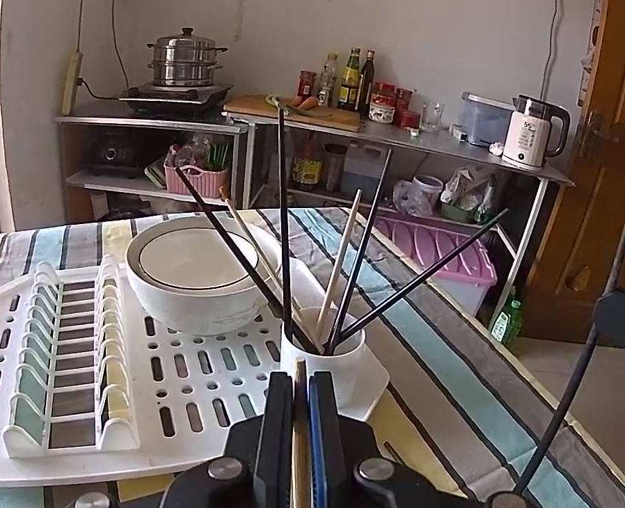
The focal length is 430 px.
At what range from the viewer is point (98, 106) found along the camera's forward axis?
1425 millimetres

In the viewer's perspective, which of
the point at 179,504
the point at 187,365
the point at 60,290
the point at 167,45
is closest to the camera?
the point at 179,504

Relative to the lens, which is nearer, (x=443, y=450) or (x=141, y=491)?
(x=141, y=491)

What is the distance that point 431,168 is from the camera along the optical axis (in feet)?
5.776

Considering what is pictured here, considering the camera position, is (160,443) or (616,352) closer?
(160,443)

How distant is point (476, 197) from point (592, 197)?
48.8 cm

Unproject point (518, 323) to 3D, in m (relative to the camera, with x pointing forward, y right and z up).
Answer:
(1.501, 0.794, -0.259)

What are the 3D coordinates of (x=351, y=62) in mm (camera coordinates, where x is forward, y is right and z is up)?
(1570, 157, 755)

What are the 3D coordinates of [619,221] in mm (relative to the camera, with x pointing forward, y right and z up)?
(1408, 1246, 146)

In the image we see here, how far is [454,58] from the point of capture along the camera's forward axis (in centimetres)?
155.3

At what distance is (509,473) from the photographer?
0.309 metres

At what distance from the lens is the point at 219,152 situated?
142.2cm

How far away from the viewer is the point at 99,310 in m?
0.406

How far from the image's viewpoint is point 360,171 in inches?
65.64

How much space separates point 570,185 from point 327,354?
1.315m

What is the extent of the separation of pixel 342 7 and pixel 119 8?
0.955m

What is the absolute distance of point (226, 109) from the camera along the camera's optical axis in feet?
4.294

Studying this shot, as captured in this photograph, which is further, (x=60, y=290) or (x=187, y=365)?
(x=60, y=290)

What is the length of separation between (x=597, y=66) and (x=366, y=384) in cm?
146.3

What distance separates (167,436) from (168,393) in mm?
47

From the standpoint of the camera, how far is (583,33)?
55.54 inches

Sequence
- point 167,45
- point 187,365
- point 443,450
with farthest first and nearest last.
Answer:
point 167,45 > point 187,365 > point 443,450

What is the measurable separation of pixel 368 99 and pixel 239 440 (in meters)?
1.690
